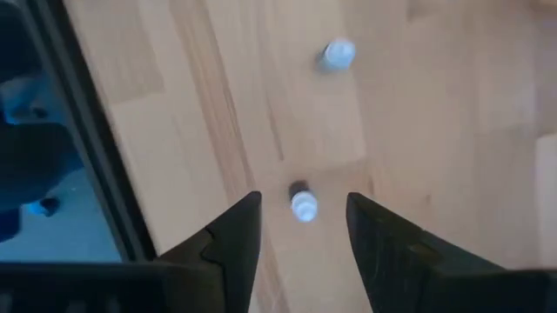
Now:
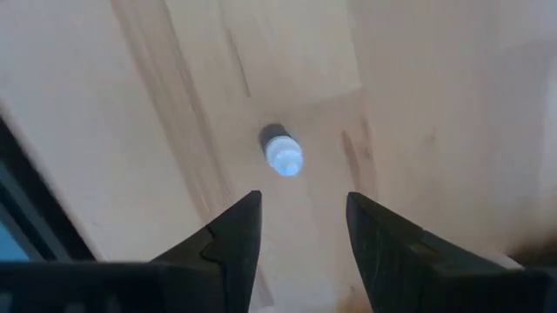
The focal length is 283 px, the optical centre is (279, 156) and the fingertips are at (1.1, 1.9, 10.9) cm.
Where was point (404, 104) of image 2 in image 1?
[402, 170]
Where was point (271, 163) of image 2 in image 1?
[294, 210]
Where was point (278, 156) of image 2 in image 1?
[299, 205]
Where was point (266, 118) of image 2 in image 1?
[295, 176]
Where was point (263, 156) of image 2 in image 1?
[290, 204]
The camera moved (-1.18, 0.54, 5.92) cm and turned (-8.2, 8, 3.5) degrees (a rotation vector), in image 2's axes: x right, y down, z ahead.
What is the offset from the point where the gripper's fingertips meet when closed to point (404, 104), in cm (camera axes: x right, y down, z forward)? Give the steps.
In image 1: (402, 170)
Lens distortion: small
Corrected for the turn = (402, 170) rotated by (8.2, -8, -3.5) degrees = (357, 124)
Parallax in x = 357 - 404 = -47 px
Pixels from centre = 357 - 279 = 78 px
Depth = (focal length · move right - pixels from centre · move ahead) / parallax = (283 · (-1.18) - 78 · 5.92) / (-47) = (-333.94 - 461.76) / (-47) = -795.7 / (-47) = 16.9 cm
Right of the camera = (x - centre x) · depth / focal length = (404 - 279) · 16.9 / 283 = 7.5 cm
Down from the camera = (y - centre y) · depth / focal length = (104 - 156) · 16.9 / 283 = -3.1 cm
Offset = (right, down, depth) - fingertips = (7.5, -3.1, 16.9) - (1.1, 1.9, 10.9) = (6.4, -5.0, 6.0) cm
Is that point where the fingertips would close? no
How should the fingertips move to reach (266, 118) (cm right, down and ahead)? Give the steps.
In image 1: (295, 176)
Lens distortion: small
Corrected for the turn = (295, 176) rotated by (8.2, -8, -3.5) degrees = (255, 136)
Parallax in y = 136 - 118 = 18 px
Pixels from centre = 136 - 156 = -20 px
Depth = (focal length · move down - pixels from centre · move ahead) / parallax = (283 · 0.54 - (-20) · 5.92) / 18 = (152.82 - (-118.4)) / 18 = 271.22 / 18 = 15.1 cm
Right of the camera = (x - centre x) · depth / focal length = (266 - 279) · 15.1 / 283 = -0.7 cm
Down from the camera = (y - centre y) · depth / focal length = (118 - 156) · 15.1 / 283 = -2.0 cm
Offset = (right, down, depth) - fingertips = (-0.7, -2.0, 15.1) - (1.1, 1.9, 10.9) = (-1.8, -3.9, 4.2) cm
Is that point where the fingertips would close? no
